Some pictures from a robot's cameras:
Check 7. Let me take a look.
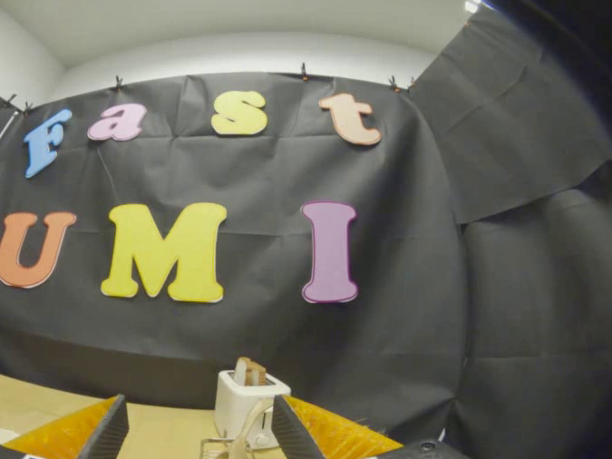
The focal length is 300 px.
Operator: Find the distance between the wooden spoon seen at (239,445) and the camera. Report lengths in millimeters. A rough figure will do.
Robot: 311 millimetres
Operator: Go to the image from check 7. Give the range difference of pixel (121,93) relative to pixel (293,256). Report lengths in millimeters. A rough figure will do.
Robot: 222 millimetres
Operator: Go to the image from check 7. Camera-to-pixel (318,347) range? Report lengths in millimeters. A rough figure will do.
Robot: 752 millimetres
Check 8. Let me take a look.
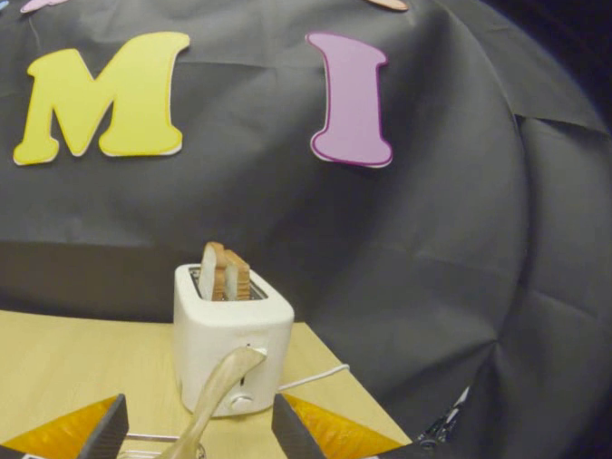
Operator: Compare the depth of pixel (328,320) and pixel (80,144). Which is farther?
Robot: pixel (328,320)
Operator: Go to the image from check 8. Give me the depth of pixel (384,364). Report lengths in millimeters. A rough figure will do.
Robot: 566 millimetres
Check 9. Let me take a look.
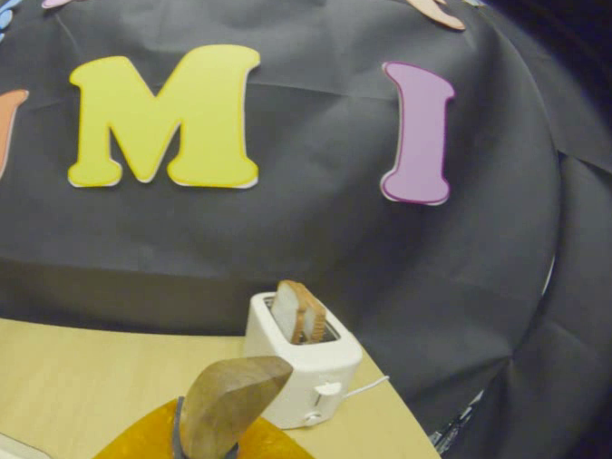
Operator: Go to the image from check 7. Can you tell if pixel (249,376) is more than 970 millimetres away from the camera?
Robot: no
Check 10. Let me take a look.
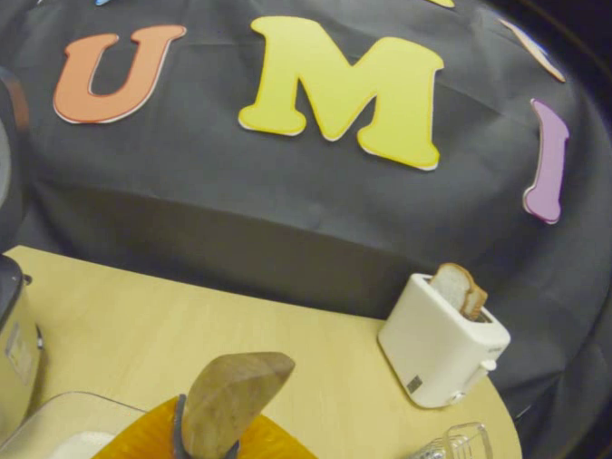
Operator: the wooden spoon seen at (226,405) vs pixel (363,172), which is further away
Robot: pixel (363,172)
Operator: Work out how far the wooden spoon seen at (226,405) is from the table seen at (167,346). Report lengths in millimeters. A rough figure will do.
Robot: 363 millimetres
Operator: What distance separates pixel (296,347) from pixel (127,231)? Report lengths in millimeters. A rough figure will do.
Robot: 454 millimetres
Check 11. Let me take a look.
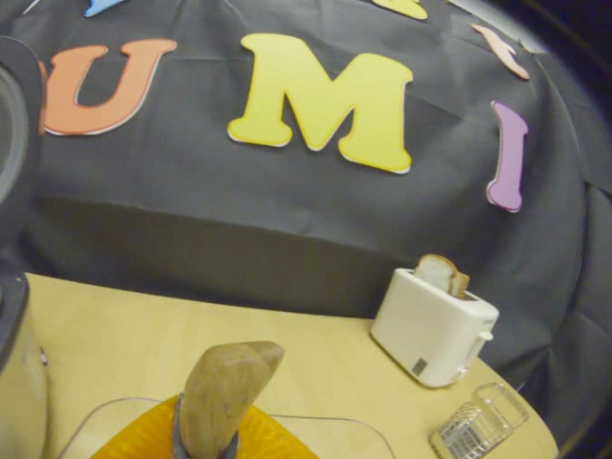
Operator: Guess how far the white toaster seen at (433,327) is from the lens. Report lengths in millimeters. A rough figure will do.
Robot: 448 millimetres
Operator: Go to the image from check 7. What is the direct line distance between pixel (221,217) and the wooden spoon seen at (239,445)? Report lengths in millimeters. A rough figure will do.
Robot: 647 millimetres
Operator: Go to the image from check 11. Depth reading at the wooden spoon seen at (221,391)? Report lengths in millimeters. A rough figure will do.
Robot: 84 millimetres
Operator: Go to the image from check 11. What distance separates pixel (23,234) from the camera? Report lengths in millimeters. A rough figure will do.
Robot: 485 millimetres
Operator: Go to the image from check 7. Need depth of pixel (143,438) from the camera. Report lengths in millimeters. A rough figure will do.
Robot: 393 millimetres
